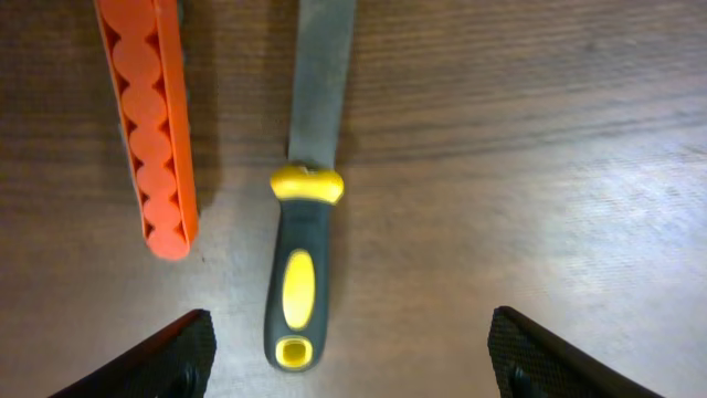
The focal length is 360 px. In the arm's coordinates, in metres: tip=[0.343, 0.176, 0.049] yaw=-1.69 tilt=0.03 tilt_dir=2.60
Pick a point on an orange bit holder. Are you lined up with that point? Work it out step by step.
Orange bit holder: at (149, 123)
Where the gripper would land: (355, 212)
Gap right in the picture ≈ -0.063 m
Gap up in the picture ≈ 0.043 m
Picture right, in the arm's axes = (cos(yaw), sin(yaw)) = (cos(-1.69), sin(-1.69)) = (-0.119, -0.993)
Picture up, in the arm's axes = (-sin(yaw), cos(yaw)) = (0.993, -0.119)
Move = gap right × picture right + gap up × picture up = -0.063 × (-0.119, -0.993) + 0.043 × (0.993, -0.119) = (0.050, 0.057) m
New position = tip + move = (0.343, 0.176) + (0.050, 0.057) = (0.393, 0.233) m
Length of the move = √(0.050² + 0.057²) = 0.076 m
Lined up (within 0.02 m)? 0.076 ≥ 0.02, so no
